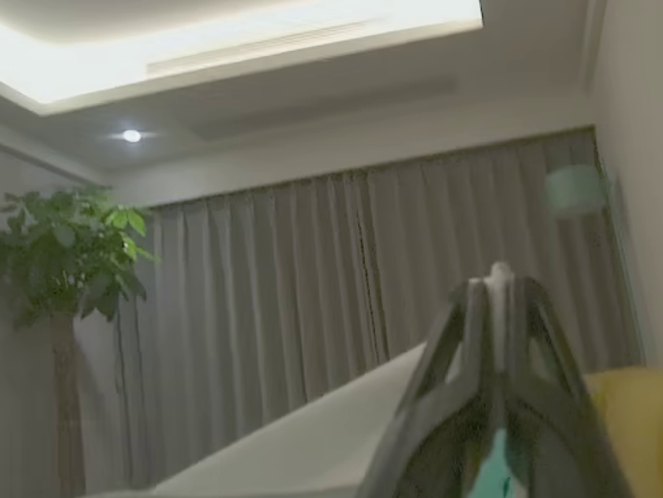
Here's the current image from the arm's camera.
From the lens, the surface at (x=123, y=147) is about 406.3 centimetres away.
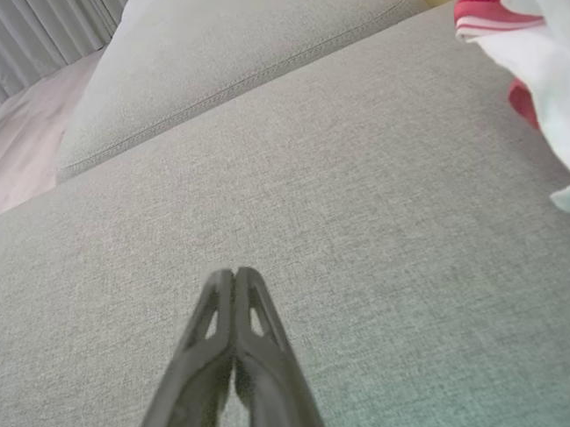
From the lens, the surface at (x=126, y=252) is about 24.0 centimetres away.
